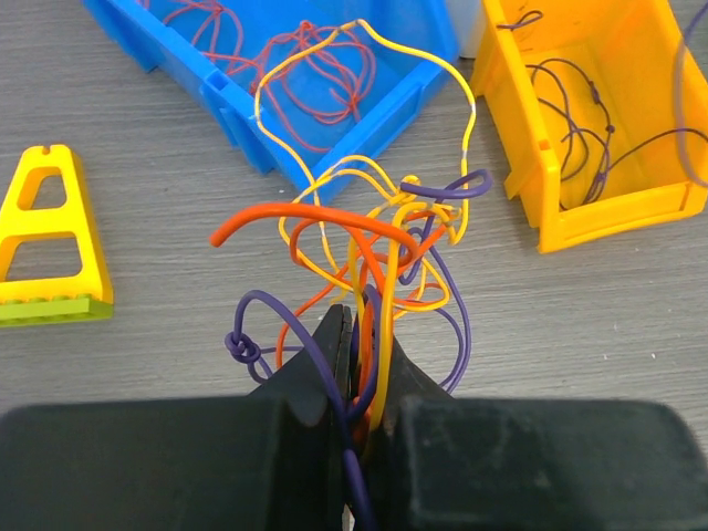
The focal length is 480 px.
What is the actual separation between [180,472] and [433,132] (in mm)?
374

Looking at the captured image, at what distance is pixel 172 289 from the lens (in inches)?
13.94

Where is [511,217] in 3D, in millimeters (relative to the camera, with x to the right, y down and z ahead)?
(120, -37, 359)

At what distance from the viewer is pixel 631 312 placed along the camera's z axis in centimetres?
33.8

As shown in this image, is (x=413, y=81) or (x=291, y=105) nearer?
(x=413, y=81)

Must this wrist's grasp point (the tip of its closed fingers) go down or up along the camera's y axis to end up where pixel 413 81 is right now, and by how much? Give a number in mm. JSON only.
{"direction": "up", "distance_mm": 145}

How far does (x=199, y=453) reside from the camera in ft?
0.106

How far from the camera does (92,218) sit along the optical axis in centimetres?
36.5

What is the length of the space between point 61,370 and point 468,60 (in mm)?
391

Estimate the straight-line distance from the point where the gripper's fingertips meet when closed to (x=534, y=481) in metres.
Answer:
0.119

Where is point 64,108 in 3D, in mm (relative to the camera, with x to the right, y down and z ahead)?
(-234, -127, 393)

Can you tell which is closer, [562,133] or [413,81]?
[413,81]

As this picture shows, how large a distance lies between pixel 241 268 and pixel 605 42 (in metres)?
0.333

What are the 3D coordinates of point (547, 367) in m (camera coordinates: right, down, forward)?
(0.136, 0.072, 0.331)

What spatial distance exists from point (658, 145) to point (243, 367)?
13.35 inches

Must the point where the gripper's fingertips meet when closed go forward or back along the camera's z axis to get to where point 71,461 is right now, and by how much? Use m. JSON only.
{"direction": "back", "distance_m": 0.117}

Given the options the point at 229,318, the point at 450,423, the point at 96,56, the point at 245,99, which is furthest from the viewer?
the point at 96,56

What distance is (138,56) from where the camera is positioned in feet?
1.248

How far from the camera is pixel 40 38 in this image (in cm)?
41.1

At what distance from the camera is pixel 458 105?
0.383 metres

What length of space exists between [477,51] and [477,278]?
17.6cm

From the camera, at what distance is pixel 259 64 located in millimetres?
386

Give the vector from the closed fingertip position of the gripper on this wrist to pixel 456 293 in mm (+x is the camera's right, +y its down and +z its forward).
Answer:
(69, 1, 180)

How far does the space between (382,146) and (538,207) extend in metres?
0.118

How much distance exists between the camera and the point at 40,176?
371 millimetres

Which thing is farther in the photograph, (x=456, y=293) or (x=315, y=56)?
(x=315, y=56)

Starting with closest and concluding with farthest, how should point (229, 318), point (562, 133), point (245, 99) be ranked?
point (245, 99)
point (229, 318)
point (562, 133)
